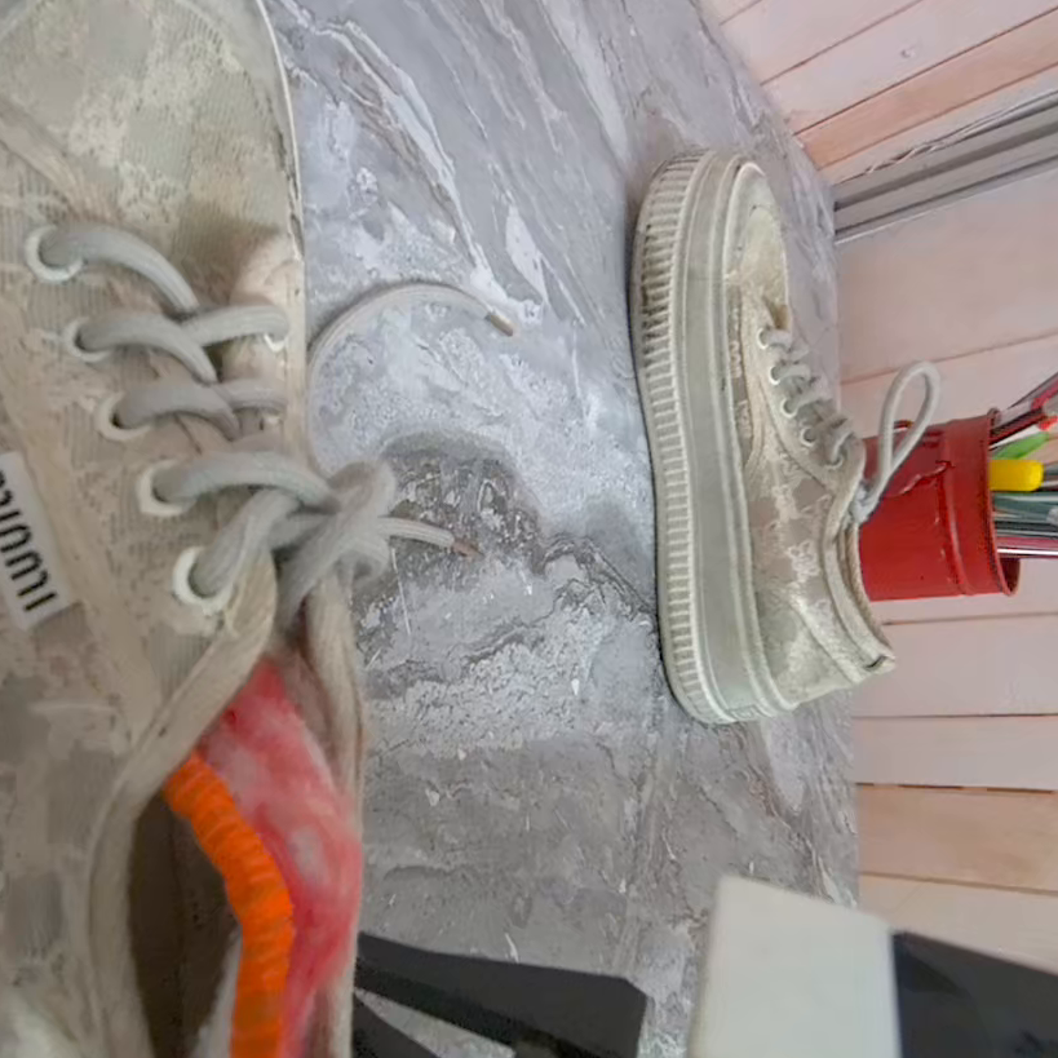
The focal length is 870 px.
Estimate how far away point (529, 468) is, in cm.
33.1
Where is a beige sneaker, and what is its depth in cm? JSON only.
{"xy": [65, 527], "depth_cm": 13.6}
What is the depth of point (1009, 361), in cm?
64.7
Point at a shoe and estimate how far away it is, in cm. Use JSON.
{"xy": [762, 490], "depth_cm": 37.1}
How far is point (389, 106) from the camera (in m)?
0.28
